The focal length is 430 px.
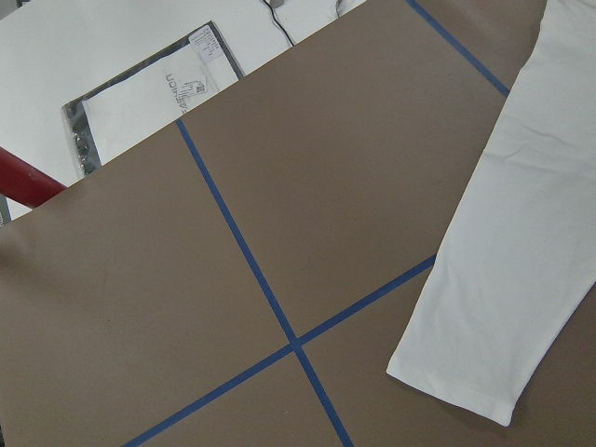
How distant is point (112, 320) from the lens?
22.88 inches

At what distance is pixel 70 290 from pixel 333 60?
508 millimetres

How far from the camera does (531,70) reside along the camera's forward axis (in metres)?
0.572

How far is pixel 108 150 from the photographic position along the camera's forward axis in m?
0.780

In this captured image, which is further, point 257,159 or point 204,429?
point 257,159

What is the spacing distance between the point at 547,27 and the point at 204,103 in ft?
1.647

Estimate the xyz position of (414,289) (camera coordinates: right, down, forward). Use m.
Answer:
(0.136, 0.074, 0.508)

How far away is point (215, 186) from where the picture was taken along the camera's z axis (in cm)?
62.0

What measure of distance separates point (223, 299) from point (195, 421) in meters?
0.146

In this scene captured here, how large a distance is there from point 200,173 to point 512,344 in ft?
1.500

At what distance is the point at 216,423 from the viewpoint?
50.5 centimetres

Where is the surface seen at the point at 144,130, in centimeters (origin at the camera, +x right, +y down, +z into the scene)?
(-27.5, -17.1, 77.6)

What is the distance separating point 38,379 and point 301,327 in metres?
0.362

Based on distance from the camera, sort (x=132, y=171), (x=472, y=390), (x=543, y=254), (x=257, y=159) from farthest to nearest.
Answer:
(x=132, y=171) → (x=257, y=159) → (x=543, y=254) → (x=472, y=390)

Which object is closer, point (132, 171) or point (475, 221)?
point (475, 221)

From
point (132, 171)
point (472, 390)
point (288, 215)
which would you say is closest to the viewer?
point (472, 390)

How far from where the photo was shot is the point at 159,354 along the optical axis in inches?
21.63

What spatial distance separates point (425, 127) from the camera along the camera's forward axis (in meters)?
0.579

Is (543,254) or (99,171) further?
(99,171)

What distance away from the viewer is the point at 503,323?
0.473m

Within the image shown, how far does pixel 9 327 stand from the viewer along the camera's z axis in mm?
612

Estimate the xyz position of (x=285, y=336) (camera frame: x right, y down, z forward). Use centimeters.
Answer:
(-1.6, 13.3, 52.2)

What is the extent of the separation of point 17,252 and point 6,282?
4.7 centimetres
